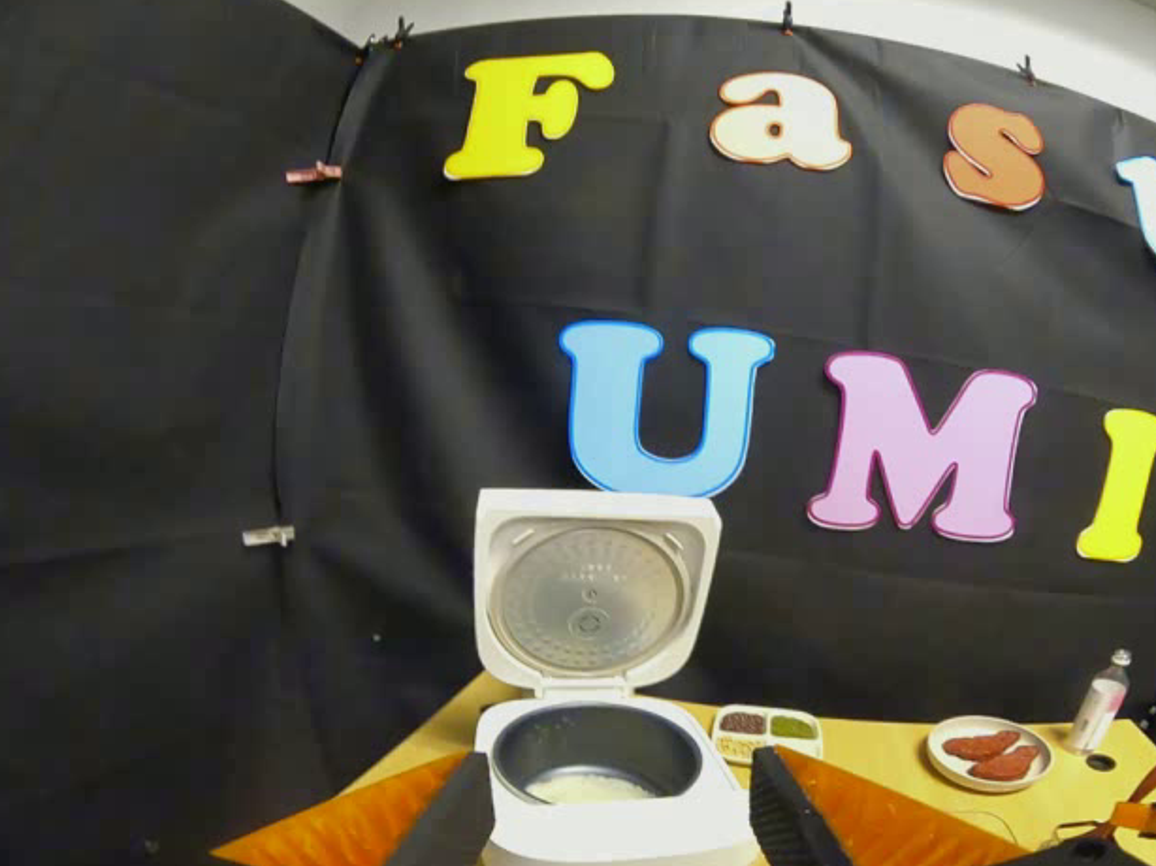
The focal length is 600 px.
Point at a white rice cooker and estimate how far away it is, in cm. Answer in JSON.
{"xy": [624, 851], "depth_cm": 35.1}
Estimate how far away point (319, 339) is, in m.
0.950
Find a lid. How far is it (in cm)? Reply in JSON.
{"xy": [590, 560], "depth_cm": 59.5}
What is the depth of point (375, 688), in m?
1.013
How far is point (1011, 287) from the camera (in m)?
0.776
